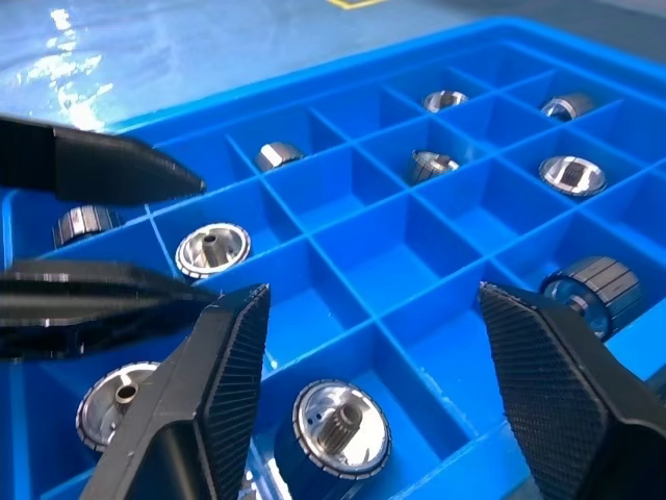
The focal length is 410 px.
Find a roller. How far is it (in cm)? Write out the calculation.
Location: (342, 427)
Edge pixels: (275, 440), (390, 440)
Span in the image = 390 - 275 = 115 px
Actual span ~ 3.7 cm
Distance from the camera = focal length * actual span / span in the image = 410 * 3.7 / 115 = 13.2 cm
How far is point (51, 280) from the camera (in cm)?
10.0
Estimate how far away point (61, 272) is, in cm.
10.2
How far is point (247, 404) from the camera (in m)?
0.078
